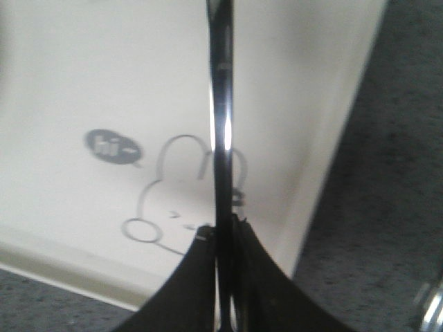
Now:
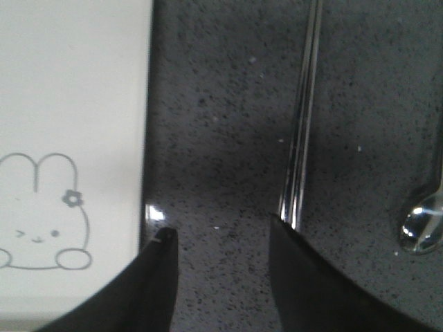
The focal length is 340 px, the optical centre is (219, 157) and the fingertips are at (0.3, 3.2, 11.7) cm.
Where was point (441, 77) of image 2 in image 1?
out of view
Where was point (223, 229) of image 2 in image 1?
[372, 277]
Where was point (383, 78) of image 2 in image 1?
out of view
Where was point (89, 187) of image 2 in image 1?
[254, 190]
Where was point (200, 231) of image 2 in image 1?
[347, 270]
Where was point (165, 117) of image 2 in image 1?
[349, 142]
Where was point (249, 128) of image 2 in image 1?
[434, 180]
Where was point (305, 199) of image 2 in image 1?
out of view
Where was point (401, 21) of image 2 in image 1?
out of view
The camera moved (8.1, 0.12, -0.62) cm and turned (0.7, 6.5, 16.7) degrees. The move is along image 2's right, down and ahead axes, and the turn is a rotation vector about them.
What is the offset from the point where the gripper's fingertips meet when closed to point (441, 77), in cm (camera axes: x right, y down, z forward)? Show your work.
Match in image 1: out of view, so can't triangulate
Depth ≈ 22.7 cm
Right of the camera = (x - centre x) · depth / focal length = (441 - 219) · 22.7 / 340 = 14.8 cm
Down from the camera = (y - centre y) · depth / focal length = (77 - 157) · 22.7 / 340 = -5.3 cm
Offset = (right, down, depth) - fingertips = (14.8, -5.3, 22.7) - (0.3, 3.2, 11.7) = (14.5, -8.5, 11.0) cm
Would the fingertips close on that exact spot? no
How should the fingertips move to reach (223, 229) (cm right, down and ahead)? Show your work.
Match in image 1: (372, 277)
Lens distortion: small
Without the rotation = (372, 277) rotated by (-0.7, -6.5, -16.7) degrees = (355, 234)
Parallax in x = 355 - 223 = 132 px
Pixels from centre = 355 - 219 = 136 px
Depth = (focal length · move right - pixels from centre · move ahead) / parallax = (340 · 8.1 - 136 · (-0.62)) / 132 = (2754 - (-84.32)) / 132 = 2838.32 / 132 = 21.5 cm
Right of the camera = (x - centre x) · depth / focal length = (223 - 219) · 21.5 / 340 = 0.3 cm
Down from the camera = (y - centre y) · depth / focal length = (229 - 157) · 21.5 / 340 = 4.6 cm
Offset = (right, down, depth) - fingertips = (0.3, 4.6, 21.5) - (0.3, 3.2, 11.7) = (0.0, 1.4, 9.8) cm
Would the fingertips close on that exact spot? no
